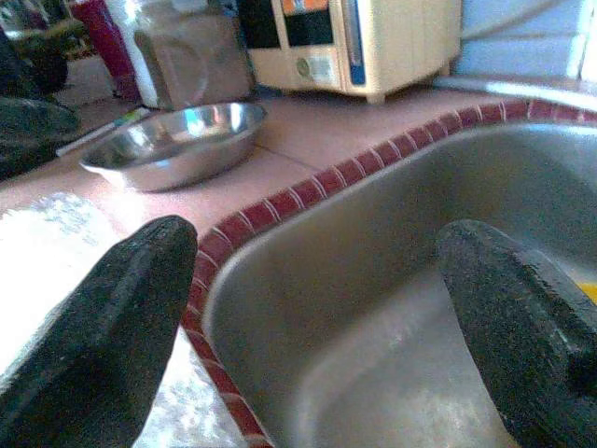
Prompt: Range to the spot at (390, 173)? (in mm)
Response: 288mm, roughly.

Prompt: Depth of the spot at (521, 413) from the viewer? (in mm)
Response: That's 68mm.

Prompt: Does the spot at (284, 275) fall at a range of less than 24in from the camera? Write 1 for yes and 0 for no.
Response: 1

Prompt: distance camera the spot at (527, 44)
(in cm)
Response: 36.1cm from the camera.

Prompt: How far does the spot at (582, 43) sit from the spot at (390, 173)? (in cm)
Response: Around 22.1cm.

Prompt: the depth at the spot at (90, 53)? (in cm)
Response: About 72.9cm from the camera.

